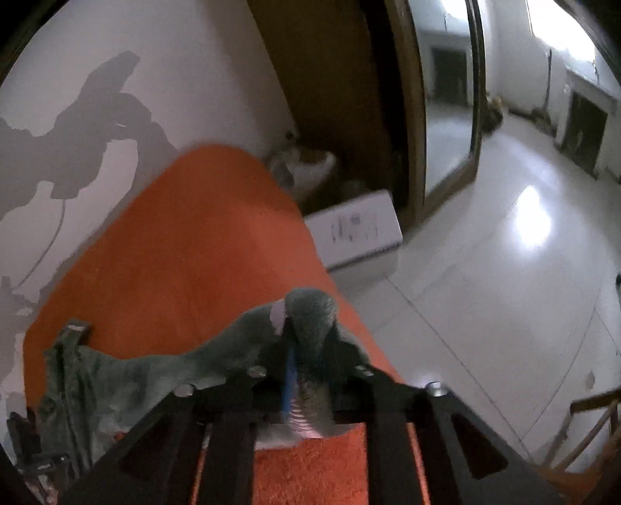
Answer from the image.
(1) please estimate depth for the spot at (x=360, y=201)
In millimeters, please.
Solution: 566
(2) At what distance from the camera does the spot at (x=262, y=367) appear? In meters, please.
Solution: 0.075
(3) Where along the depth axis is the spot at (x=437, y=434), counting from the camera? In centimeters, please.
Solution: 4.6
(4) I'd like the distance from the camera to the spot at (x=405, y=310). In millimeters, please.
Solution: 595
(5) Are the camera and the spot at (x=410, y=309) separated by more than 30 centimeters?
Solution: Yes
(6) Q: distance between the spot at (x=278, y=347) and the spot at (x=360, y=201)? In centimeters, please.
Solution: 52.6
